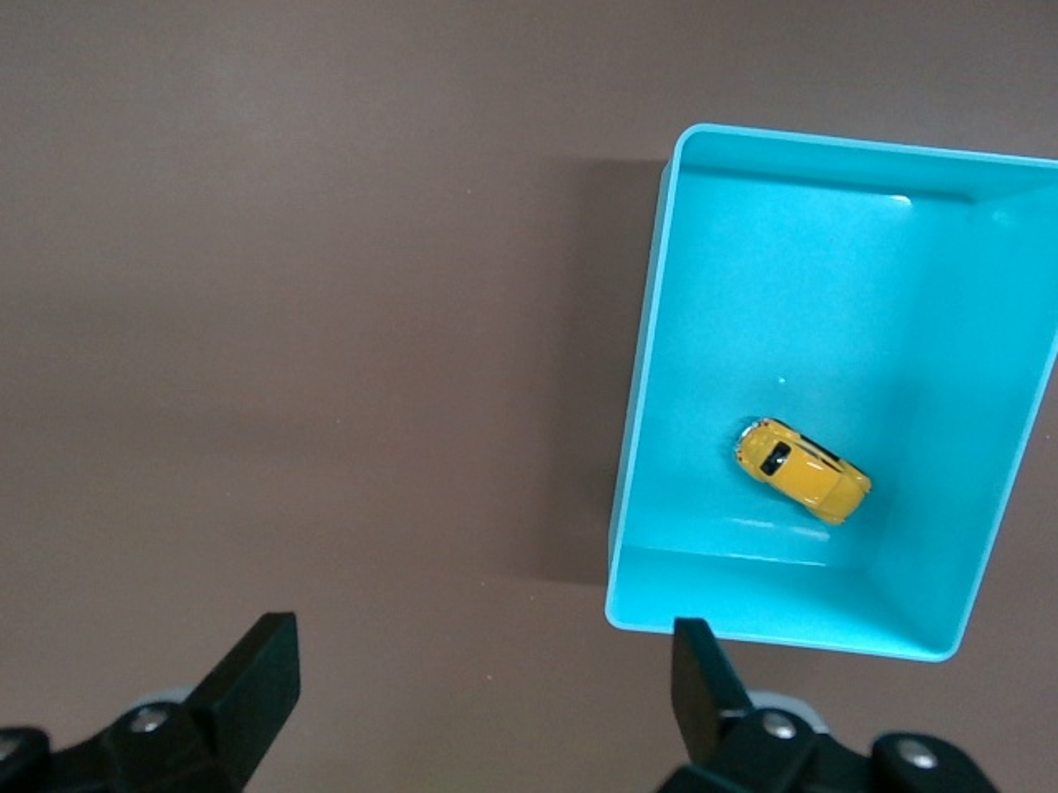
> Would a 2 centimeters slot accommodate the yellow beetle car widthwise? Answer in JSON.
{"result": false}
> What's the physical length of the yellow beetle car, in centimetres? Answer in JSON.
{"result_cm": 10.1}
> Distance between the turquoise bin located at (x=829, y=281) and the yellow beetle car located at (x=800, y=470) please
(Unit: centimetres) Answer in JSON.
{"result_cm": 14.0}
> Camera distance of the yellow beetle car, in centimetres? Answer in JSON.
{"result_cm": 47.1}
